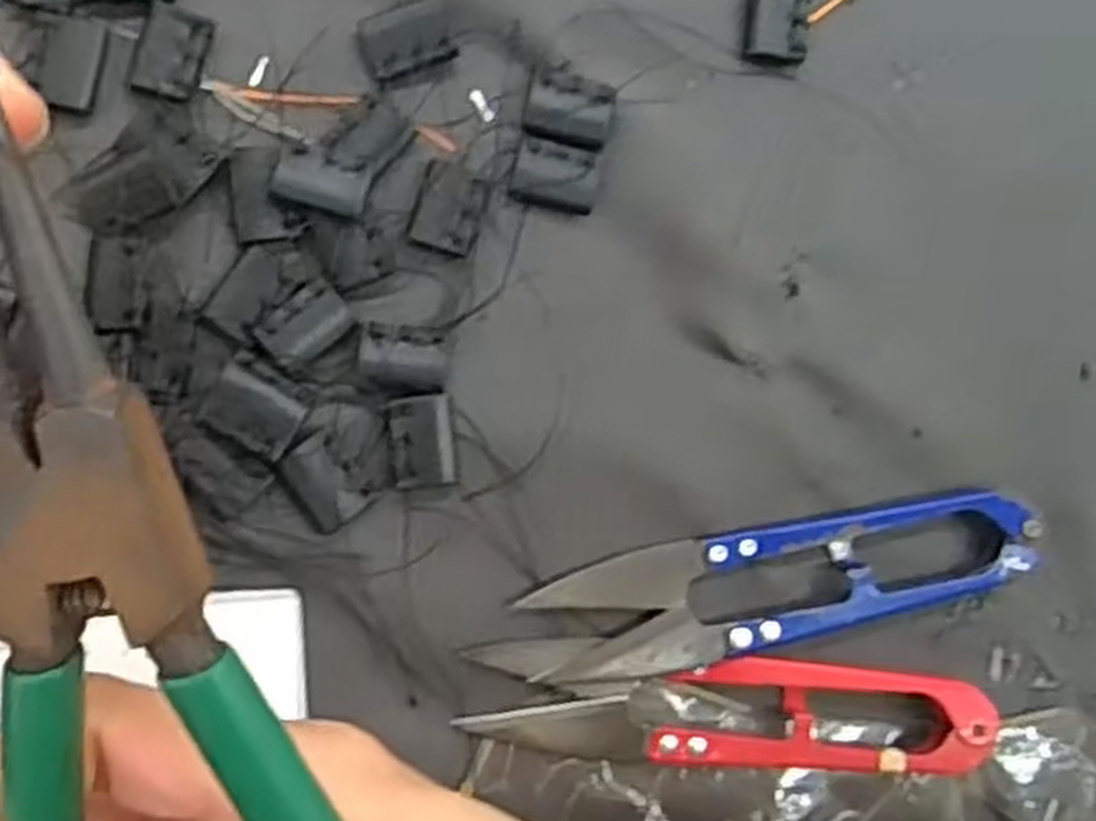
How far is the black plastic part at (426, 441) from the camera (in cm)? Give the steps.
Endpoints: (422, 394), (421, 490)
Physical size ≈ 2.1 cm
Apparent size = √((422 - 421)² + (490 - 394)²) = 96 px
Focal length ≈ 1120 px
Distance from the camera = focal length × physical size / apparent size = 1120 × 2.1 / 96 = 24.5 cm
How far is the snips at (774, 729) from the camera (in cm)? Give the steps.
Endpoints: (464, 718), (1000, 736)
Physical size ≈ 11.8 cm
Apparent size = √((1000 - 464)² + (736 - 718)²) = 536 px
Distance from the camera = focal length × physical size / apparent size = 1120 × 11.8 / 536 = 24.7 cm
